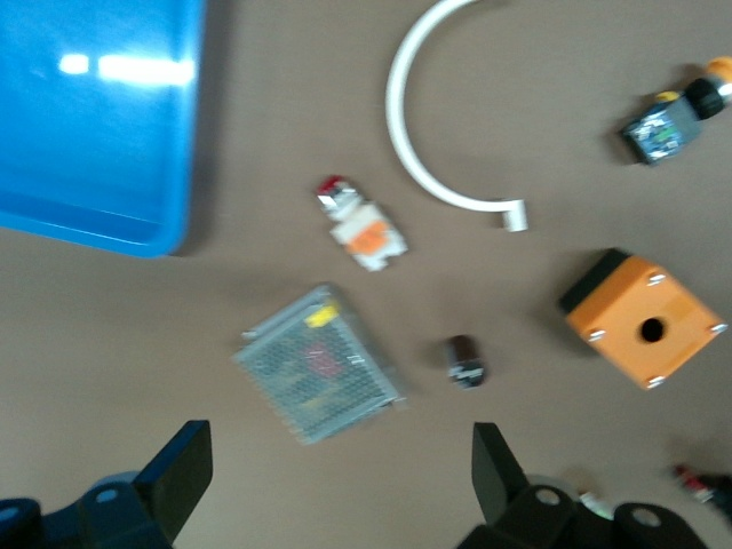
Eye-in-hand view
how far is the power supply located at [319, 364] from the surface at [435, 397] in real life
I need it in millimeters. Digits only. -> 123
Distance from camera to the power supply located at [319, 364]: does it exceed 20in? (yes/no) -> no
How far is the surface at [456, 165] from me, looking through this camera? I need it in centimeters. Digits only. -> 36.3
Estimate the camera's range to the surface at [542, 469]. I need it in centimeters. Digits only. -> 44.6
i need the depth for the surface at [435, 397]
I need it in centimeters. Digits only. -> 42.8
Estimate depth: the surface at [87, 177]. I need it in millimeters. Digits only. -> 383
